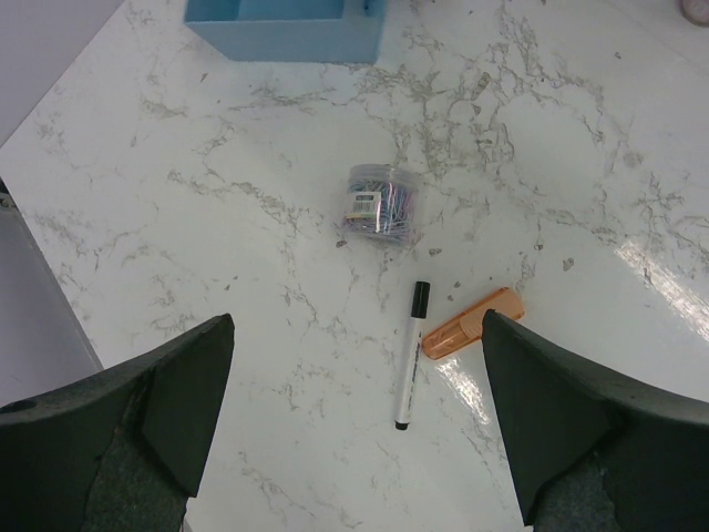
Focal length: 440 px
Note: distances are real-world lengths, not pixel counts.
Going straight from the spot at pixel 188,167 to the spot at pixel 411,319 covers 0.29 metres.
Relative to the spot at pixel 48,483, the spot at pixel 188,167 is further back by 0.40 metres.
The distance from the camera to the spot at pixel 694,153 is 0.32 metres.
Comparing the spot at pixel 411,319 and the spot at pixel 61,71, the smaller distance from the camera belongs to the spot at pixel 411,319.
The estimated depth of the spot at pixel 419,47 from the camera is 0.39 metres.
